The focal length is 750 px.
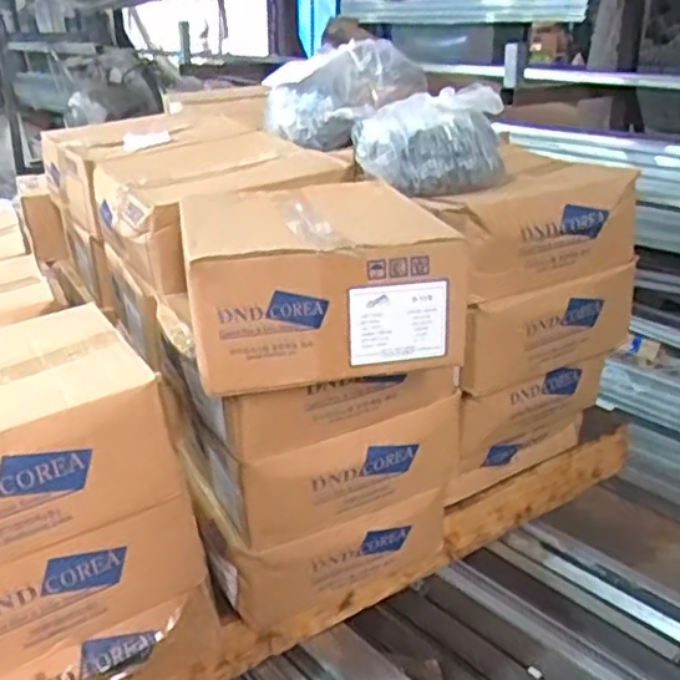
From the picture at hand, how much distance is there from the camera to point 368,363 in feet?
2.520

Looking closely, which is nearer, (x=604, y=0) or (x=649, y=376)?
(x=649, y=376)

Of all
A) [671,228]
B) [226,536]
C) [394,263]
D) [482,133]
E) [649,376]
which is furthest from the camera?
[671,228]

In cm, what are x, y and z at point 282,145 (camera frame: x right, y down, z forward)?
(-9.4, -31.6, 121.8)

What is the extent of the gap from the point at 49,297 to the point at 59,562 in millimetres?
360

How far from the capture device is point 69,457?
2.270 feet

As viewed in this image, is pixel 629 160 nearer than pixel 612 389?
No

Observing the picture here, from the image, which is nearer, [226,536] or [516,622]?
[226,536]

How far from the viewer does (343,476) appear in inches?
35.66

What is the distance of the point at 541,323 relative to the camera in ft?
3.292

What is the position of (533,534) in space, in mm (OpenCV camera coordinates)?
(323, 325, 1255)

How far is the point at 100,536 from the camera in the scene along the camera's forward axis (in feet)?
2.465

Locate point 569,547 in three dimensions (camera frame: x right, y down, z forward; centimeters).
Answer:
(37.6, 34.0, 123.2)

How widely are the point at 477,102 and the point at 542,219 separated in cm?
20.0

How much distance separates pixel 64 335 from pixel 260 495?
0.289 metres

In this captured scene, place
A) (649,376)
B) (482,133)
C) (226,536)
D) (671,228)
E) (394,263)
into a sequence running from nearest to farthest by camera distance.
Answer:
1. (394,263)
2. (226,536)
3. (482,133)
4. (649,376)
5. (671,228)

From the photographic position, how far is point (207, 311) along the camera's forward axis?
28.15 inches

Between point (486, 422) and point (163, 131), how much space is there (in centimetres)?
73.9

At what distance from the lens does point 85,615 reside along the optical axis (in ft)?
2.575

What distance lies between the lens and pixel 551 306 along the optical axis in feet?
3.263

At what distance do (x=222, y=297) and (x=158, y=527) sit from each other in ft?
0.849

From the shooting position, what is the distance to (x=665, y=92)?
2.352m

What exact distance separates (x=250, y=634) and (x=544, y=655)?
40.9cm
